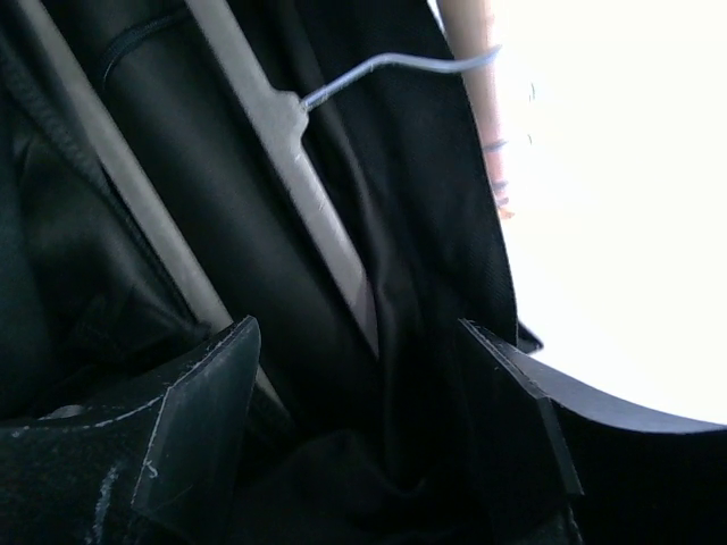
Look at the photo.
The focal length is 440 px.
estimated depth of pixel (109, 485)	6.0 cm
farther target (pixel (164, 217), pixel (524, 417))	pixel (164, 217)
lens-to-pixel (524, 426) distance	8.5 cm
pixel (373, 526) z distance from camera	16.2 cm
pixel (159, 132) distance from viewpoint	15.2 cm
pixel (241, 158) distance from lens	15.8 cm
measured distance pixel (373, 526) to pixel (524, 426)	10.4 cm
